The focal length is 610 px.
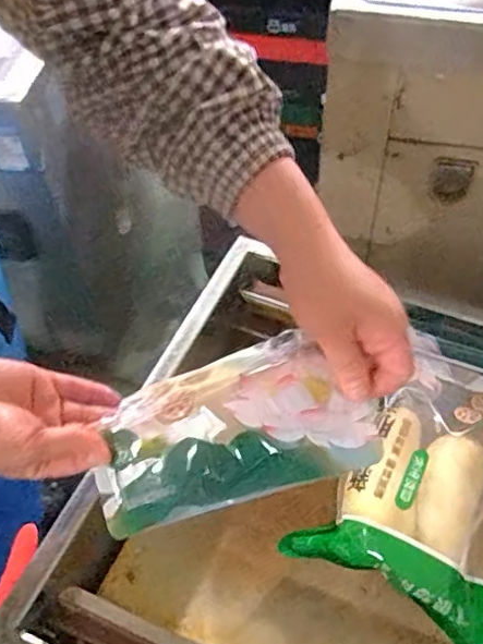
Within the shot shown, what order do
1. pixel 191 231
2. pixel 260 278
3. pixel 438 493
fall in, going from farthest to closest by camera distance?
1. pixel 191 231
2. pixel 260 278
3. pixel 438 493

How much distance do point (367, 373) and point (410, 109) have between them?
30.2cm

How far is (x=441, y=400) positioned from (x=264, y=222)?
0.826 ft

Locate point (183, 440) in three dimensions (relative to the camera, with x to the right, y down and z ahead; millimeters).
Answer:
(-38, 79, 403)

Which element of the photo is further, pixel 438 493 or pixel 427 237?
pixel 427 237

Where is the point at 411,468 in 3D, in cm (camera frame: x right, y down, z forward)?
(13.9, 11.9, 48.8)

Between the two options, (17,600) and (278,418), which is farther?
(17,600)

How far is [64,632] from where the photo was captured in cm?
43.5

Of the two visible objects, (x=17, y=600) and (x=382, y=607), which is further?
(x=382, y=607)

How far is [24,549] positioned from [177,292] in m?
0.957

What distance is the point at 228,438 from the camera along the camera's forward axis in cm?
39.2

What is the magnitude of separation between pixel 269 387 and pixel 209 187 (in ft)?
0.453

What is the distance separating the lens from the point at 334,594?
50.6 cm

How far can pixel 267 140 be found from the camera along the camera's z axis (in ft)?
1.298

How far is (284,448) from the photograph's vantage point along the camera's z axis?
0.379 meters

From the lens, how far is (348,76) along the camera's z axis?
566 millimetres

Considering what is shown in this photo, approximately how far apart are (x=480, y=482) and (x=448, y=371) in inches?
4.30

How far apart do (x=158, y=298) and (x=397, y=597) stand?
101.8 centimetres

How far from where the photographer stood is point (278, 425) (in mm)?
386

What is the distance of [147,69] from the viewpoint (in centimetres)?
38.8

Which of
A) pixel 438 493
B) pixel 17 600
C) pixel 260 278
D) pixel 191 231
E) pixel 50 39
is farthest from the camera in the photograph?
pixel 191 231

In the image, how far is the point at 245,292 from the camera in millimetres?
624

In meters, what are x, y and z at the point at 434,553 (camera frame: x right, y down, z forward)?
(0.150, 0.180, 0.461)
